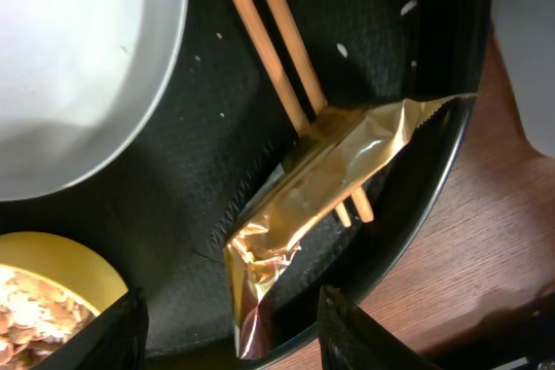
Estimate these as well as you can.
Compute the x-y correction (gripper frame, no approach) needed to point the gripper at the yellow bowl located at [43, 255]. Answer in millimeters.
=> left 91 mm; down 28 mm
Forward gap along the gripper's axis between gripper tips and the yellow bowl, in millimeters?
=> 57 mm
